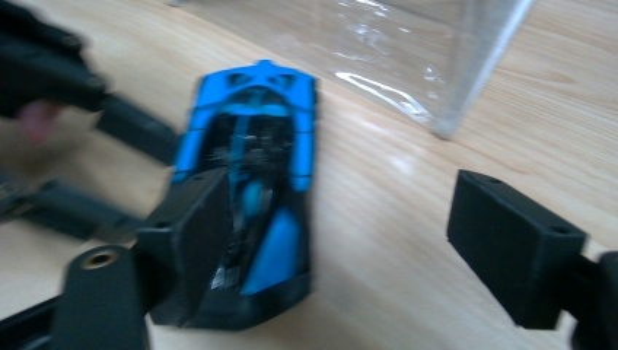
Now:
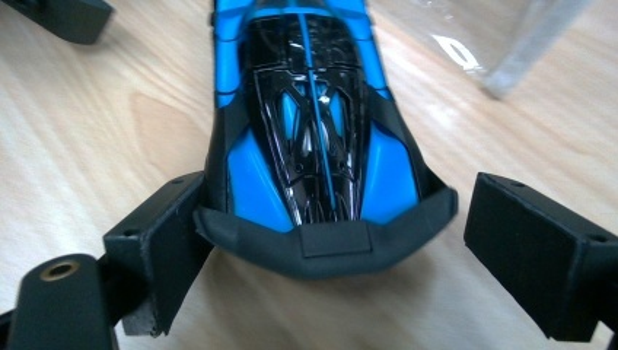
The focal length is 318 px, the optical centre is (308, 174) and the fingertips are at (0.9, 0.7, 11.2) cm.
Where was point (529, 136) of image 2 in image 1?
[478, 166]
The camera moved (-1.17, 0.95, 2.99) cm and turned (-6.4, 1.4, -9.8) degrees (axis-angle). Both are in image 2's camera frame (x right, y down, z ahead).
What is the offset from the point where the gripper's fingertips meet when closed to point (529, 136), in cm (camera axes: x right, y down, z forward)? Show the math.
Match in image 1: (478, 166)
Lens distortion: small
Corrected for the turn = (478, 166) rotated by (6.4, -1.4, 9.8) degrees = (471, 159)
Disparity in x = 471 - 529 = -58 px
Pixels from centre = 471 - 308 = 163 px
Depth = (focal length * move right - pixels from centre * move ahead) / disparity = (318 * (-1.17) - 163 * 2.99) / (-58) = (-372.06 - 487.37) / (-58) = -859.43 / (-58) = 14.8 cm
Right of the camera = (x - centre x) * depth / focal length = (529 - 308) * 14.8 / 318 = 10.3 cm
Down from the camera = (y - centre y) * depth / focal length = (136 - 174) * 14.8 / 318 = -1.8 cm
Offset = (right, down, depth) - fingertips = (10.3, -1.8, 14.8) - (0.9, 0.7, 11.2) = (9.4, -2.5, 3.6) cm
Would closing now pinch that exact spot? no
